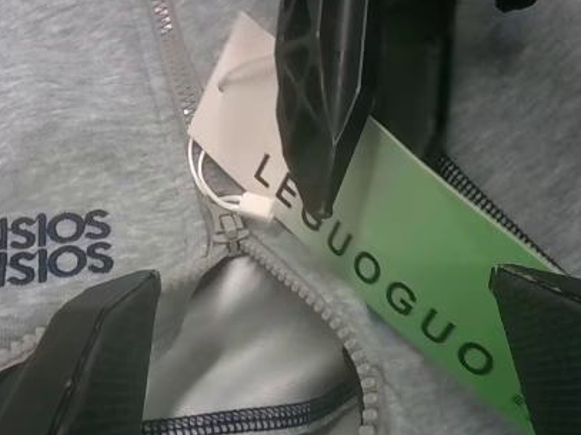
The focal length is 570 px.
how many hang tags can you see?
one
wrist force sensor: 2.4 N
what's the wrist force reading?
2.4 N
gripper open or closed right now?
It looks open, with the dark fingers spread well apart.
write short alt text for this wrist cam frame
Black gripper fingers over a grey zip-up garment with a green and white LEGUOGUO tag attached.
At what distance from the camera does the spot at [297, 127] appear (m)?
Approximately 0.139m.
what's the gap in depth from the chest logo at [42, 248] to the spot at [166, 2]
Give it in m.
Approximately 0.059m.
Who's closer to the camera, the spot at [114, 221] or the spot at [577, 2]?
The spot at [114, 221].
